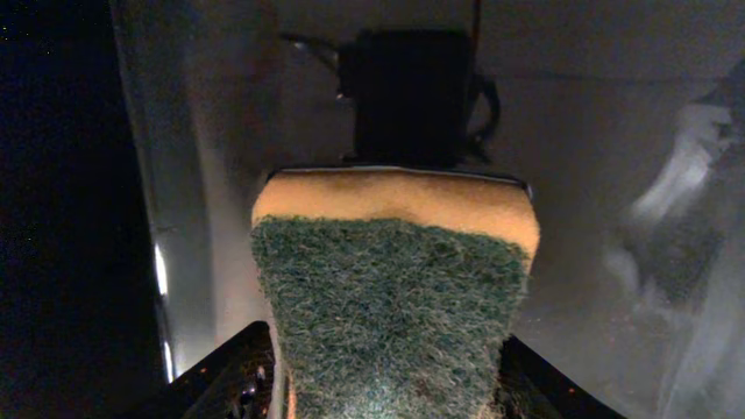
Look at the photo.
What is the lateral distance, with direction, from the gripper tips to the sponge at (394, 250)?
Right by 0.004 meters

Point the gripper at the sponge at (394, 250): going by the camera picture, up or down?
Up

